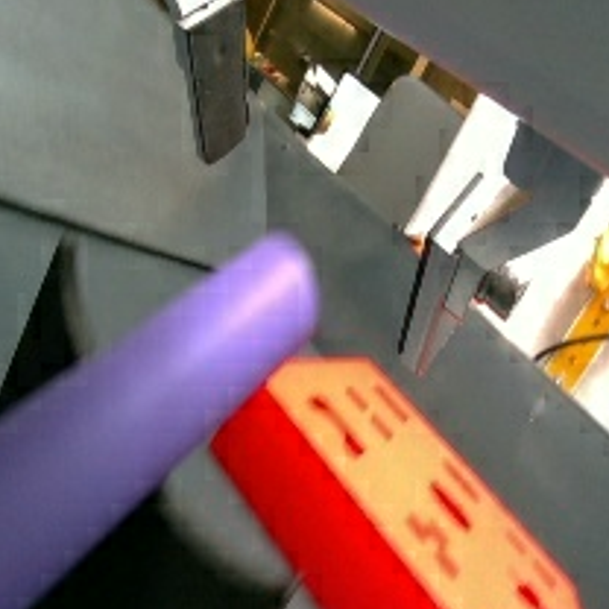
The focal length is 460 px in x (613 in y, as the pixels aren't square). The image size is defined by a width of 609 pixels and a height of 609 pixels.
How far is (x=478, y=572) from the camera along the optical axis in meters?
0.27

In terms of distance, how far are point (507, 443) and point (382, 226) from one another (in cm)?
23.8

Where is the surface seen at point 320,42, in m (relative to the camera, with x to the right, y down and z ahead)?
(0.155, -1.909, 4.461)

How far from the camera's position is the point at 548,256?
23.26 inches

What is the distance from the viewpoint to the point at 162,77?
0.47 metres

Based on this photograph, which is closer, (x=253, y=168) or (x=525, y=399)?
(x=525, y=399)

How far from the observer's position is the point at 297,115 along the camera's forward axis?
13.131 feet

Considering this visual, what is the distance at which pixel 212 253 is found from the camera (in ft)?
1.69

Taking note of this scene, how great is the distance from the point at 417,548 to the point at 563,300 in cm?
43.2

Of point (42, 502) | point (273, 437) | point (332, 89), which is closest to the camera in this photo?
point (42, 502)

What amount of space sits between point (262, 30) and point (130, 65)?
4.67 metres

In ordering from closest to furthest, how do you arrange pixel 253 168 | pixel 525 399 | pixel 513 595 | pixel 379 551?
pixel 379 551, pixel 513 595, pixel 525 399, pixel 253 168

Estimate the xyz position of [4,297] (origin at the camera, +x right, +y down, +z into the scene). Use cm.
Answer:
(-16.7, -0.3, 24.7)

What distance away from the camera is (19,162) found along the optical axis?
12.57 inches

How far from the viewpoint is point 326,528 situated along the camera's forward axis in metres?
0.24

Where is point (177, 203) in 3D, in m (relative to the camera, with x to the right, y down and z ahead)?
(-0.131, -0.078, 0.468)

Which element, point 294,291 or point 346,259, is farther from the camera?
point 346,259

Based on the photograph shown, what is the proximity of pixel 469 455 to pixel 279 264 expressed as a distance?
16.25 inches

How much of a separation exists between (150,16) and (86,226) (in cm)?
20.7

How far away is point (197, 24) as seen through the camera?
148mm

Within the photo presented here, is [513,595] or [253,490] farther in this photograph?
[513,595]

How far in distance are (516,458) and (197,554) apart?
44.2cm

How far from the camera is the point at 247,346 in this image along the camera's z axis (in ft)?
0.44
